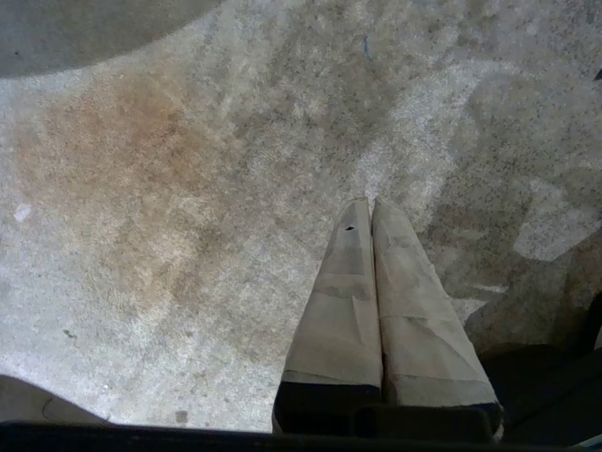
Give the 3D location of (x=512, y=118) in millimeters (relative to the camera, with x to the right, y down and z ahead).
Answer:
(231, -117, 427)

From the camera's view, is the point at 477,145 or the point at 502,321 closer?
the point at 477,145

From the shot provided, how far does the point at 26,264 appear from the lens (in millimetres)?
543

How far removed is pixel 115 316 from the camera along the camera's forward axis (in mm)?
549

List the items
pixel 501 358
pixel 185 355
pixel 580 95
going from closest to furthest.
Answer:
pixel 580 95 < pixel 501 358 < pixel 185 355

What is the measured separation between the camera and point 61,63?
470 mm

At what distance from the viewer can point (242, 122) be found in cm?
46.2

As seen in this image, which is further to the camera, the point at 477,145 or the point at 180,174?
the point at 180,174

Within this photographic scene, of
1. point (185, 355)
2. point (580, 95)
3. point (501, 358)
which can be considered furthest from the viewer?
point (185, 355)

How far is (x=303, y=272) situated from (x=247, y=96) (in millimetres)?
215

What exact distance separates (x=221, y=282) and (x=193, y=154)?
0.525 feet

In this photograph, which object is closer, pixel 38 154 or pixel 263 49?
pixel 263 49

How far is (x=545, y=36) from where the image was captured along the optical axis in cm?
40.2

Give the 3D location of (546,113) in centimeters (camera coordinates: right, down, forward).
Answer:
(26.7, -12.3, 42.1)

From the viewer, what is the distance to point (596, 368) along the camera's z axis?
0.295 meters

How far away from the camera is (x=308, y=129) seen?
456 millimetres

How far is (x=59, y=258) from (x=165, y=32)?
310mm

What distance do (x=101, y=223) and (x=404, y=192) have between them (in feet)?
1.214

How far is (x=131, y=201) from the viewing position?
0.502 metres

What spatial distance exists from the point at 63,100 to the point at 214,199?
0.661 ft

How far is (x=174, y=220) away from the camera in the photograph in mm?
502

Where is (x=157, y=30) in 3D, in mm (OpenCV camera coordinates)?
(-153, -210, 448)

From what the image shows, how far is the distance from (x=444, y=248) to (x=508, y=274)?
0.285ft
